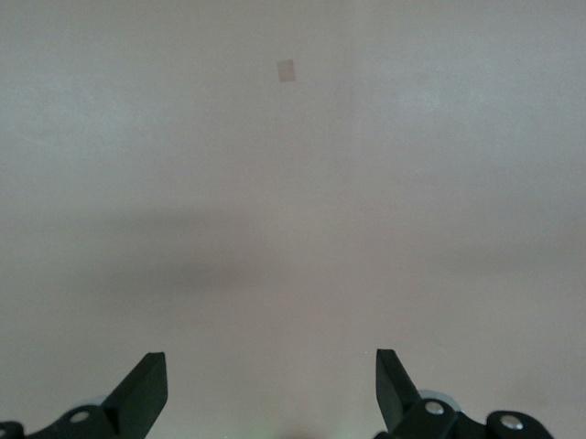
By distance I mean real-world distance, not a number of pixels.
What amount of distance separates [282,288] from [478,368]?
1.223 ft

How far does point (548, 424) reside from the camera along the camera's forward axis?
2.100 feet

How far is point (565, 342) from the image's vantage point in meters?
0.602

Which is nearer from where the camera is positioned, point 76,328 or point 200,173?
point 200,173

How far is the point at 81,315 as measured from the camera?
60.5 centimetres

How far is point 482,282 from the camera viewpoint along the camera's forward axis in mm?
580

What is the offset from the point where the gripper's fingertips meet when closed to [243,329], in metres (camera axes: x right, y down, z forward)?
(-0.080, 0.120, 0.442)

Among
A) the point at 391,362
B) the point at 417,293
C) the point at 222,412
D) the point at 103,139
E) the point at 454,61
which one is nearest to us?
the point at 391,362

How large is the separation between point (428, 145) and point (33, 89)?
0.594 meters

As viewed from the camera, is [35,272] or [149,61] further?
[35,272]

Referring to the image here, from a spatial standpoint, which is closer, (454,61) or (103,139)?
(454,61)

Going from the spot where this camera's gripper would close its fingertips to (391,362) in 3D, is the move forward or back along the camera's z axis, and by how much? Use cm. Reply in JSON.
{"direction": "back", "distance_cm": 3.0}

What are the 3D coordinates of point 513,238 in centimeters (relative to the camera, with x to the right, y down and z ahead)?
(34.7, 2.4, 56.2)

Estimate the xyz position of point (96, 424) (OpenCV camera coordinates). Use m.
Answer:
(-0.057, 0.057, 0.100)

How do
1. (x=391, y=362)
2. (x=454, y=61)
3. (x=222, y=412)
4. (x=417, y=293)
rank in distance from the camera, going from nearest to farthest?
(x=391, y=362), (x=454, y=61), (x=417, y=293), (x=222, y=412)

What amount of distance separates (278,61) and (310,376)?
52.0 centimetres

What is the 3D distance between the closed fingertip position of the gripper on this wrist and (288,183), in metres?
0.403

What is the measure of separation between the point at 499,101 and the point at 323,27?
0.277 m

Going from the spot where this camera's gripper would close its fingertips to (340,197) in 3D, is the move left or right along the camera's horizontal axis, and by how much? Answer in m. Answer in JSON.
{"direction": "right", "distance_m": 0.079}

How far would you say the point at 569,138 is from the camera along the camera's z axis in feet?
1.726

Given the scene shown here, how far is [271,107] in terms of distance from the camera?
0.523 metres

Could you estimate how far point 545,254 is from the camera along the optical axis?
1.861 feet

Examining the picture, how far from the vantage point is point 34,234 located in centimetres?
57.3

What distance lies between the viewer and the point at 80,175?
55.0 cm

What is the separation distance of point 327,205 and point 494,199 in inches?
10.27

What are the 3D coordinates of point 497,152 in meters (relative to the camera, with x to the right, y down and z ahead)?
(0.305, -0.108, 0.532)

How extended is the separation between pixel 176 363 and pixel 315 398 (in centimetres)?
25.6
